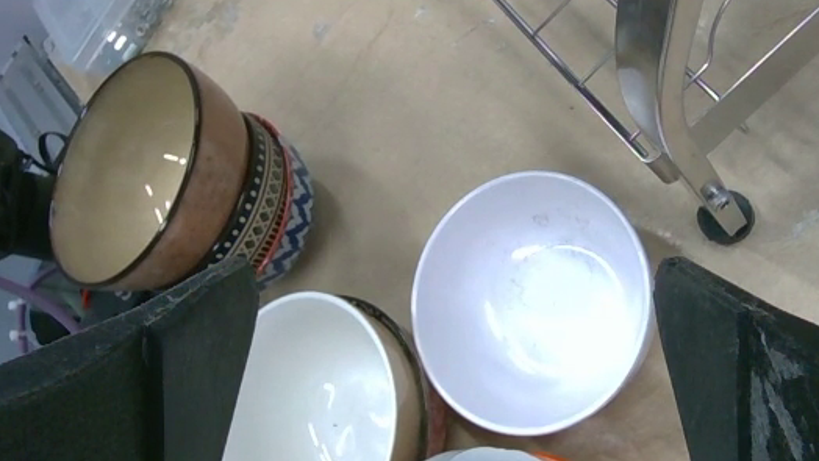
Question: right of the claw: the white bowl at (x=530, y=282)?
Answer: Yep

Question: Tell me the distance from the viewpoint to the white bowl at (x=530, y=282). Measure in centimetres.
Answer: 33.5

